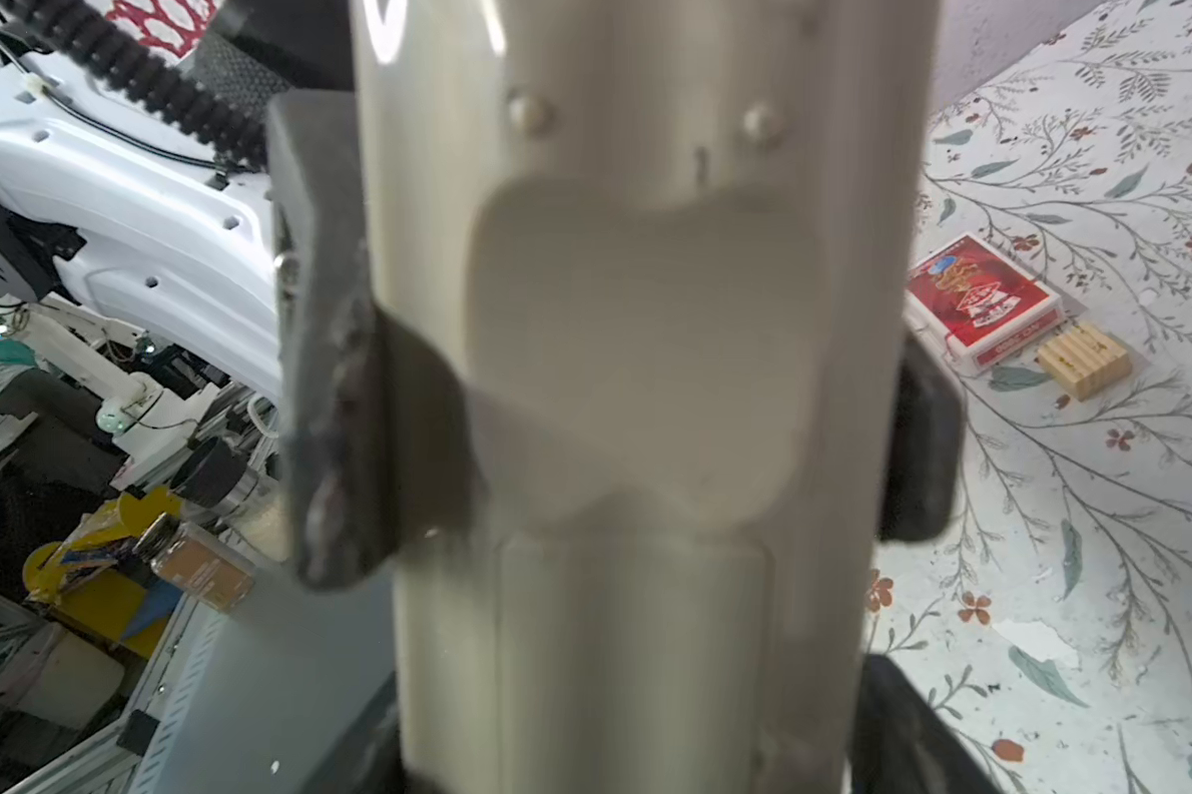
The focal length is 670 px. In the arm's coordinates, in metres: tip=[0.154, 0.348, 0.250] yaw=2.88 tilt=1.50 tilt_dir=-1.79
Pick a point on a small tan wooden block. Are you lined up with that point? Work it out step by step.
Small tan wooden block: at (1086, 360)
Going straight down, the gripper lands: below the image
Error right in the image ≈ 0.137 m
Error up in the image ≈ 0.220 m
Image right, in the arm's axes = (cos(yaw), sin(yaw)) = (cos(2.88), sin(2.88)) = (-0.966, 0.259)
Image up, in the arm's axes = (-sin(yaw), cos(yaw)) = (-0.259, -0.966)
Move = error right × image right + error up × image up = 0.137 × (-0.966, 0.259) + 0.220 × (-0.259, -0.966) = (-0.189, -0.177) m
New position = tip + move = (0.154, 0.348) + (-0.189, -0.177) = (-0.035, 0.171) m
Distance to move = √((-0.189)² + (-0.177)²) = 0.259 m
Lined up (within 0.02 m)? 0.259 ≥ 0.02, so no
